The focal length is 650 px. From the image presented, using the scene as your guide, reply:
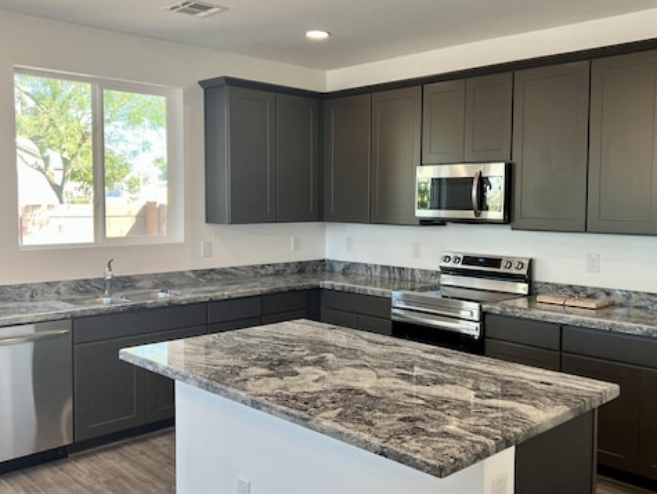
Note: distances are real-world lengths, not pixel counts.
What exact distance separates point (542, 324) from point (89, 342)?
2570mm

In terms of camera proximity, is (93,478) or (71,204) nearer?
(93,478)

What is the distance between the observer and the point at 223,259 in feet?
16.5

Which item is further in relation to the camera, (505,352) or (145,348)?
(505,352)

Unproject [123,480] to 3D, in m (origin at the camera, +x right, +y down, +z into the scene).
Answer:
(-1.08, 1.23, 3.52)

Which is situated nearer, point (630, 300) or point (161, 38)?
point (630, 300)

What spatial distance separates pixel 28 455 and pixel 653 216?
3617 millimetres

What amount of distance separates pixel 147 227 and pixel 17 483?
6.09 ft

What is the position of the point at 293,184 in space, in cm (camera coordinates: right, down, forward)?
(-27, -48, 508)

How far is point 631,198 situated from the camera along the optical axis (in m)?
3.46

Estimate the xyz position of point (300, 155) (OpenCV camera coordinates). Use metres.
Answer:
(-0.21, -0.72, 5.12)

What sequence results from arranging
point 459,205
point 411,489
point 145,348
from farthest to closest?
point 459,205, point 145,348, point 411,489

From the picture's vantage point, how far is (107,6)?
372 centimetres

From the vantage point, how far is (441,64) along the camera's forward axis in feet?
15.4

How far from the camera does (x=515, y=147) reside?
3.98 meters

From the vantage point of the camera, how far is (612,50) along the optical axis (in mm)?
3496

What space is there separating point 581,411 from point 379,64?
3.81 metres

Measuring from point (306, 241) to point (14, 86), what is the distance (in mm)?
2502

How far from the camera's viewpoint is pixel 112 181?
14.8 feet

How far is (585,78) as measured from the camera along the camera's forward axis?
11.9ft

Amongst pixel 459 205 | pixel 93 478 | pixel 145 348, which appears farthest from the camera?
pixel 459 205

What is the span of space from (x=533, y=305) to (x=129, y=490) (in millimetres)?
2439

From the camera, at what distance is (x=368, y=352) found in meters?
2.63
